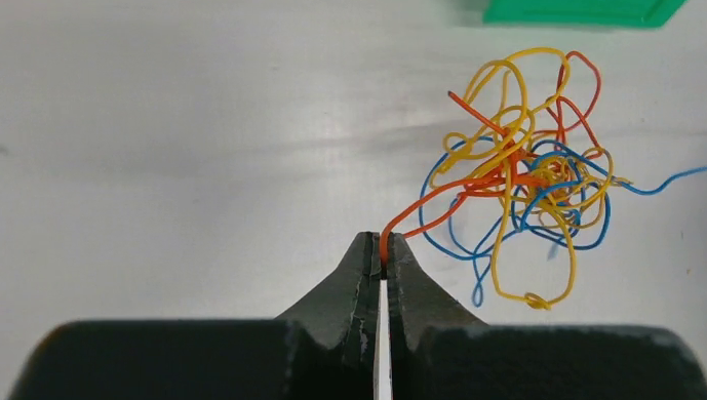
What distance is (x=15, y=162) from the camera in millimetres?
219

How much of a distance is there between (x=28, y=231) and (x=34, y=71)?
0.08m

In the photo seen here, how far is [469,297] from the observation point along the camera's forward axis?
0.29 m

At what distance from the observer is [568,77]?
26.4cm

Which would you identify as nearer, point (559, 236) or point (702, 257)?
point (559, 236)

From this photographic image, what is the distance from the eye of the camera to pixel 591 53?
26.9 cm

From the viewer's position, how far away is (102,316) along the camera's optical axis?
0.792 feet

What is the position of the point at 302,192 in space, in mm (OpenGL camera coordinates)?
(-28, 4, -250)

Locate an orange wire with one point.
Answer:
(414, 206)

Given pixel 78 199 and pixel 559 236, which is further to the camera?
pixel 559 236

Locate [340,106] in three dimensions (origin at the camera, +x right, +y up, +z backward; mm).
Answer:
(-7, 52, -245)

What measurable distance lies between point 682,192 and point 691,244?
0.04 m

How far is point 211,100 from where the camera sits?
0.23 metres

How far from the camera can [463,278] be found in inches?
11.11

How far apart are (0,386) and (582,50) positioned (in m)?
0.37

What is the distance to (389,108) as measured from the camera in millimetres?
251

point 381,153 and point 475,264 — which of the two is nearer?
point 381,153

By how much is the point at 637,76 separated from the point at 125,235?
324 mm
